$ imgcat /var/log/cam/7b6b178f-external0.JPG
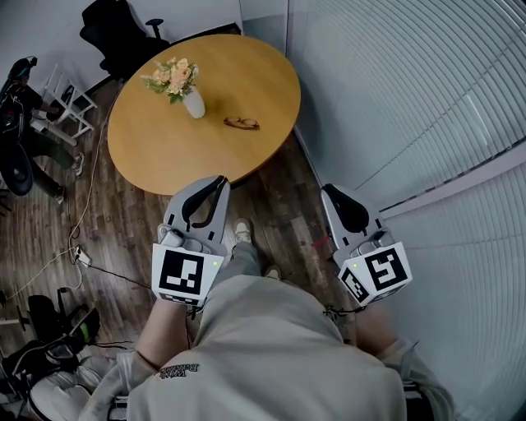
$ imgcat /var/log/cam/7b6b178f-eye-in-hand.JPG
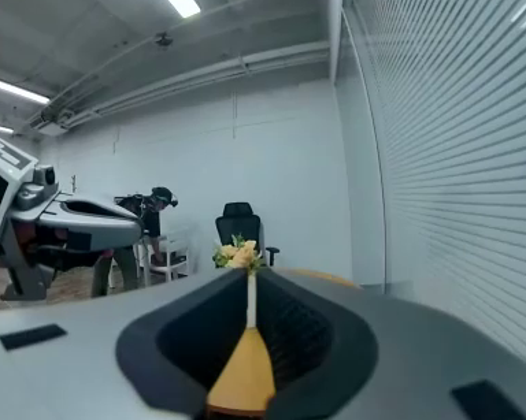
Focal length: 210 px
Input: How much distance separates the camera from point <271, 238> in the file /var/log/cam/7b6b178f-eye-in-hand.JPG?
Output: 2.61 m
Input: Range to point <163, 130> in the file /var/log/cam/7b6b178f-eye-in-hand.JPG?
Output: 2.99 m
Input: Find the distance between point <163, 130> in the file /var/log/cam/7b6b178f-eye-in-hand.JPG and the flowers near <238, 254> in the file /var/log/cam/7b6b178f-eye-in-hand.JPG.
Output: 3.10 m
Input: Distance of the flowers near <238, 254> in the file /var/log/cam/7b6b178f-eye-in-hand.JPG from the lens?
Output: 0.71 m
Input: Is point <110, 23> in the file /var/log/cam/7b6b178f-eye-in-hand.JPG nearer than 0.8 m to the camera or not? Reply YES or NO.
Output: NO
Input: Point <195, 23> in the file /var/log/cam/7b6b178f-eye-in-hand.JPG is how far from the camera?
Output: 2.06 m
